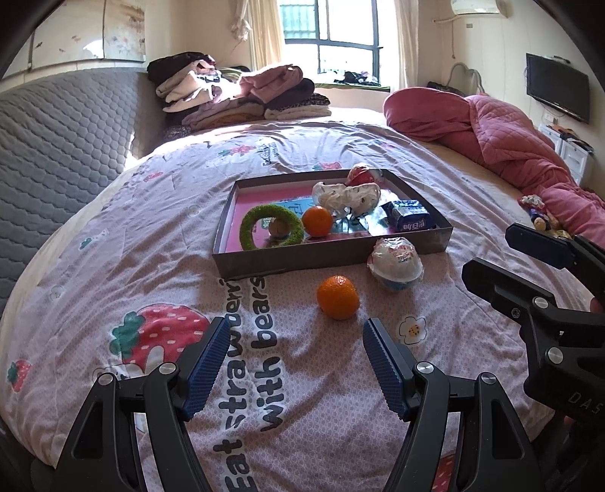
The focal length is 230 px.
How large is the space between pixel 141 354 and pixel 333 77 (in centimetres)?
333.3

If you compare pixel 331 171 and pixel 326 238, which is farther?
pixel 331 171

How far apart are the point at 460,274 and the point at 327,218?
18.2 cm

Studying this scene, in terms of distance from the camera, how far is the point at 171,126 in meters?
1.06

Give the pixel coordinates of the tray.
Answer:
(325,254)

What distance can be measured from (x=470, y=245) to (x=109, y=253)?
1.870ft

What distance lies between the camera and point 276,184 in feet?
1.37

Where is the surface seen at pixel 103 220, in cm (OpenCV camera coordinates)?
(-42.8, -8.5, 37.4)

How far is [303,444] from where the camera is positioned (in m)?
0.13

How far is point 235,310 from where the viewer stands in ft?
0.71

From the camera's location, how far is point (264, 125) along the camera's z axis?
842mm

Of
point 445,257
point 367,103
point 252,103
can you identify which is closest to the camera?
point 445,257

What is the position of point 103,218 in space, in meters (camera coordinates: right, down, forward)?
(-0.440, -0.092, 0.381)

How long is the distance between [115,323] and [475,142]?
103.8 cm

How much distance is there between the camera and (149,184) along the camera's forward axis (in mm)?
501

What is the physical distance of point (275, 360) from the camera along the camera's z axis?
7.21 inches

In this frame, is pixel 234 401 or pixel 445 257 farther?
pixel 445 257

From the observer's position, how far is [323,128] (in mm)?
776
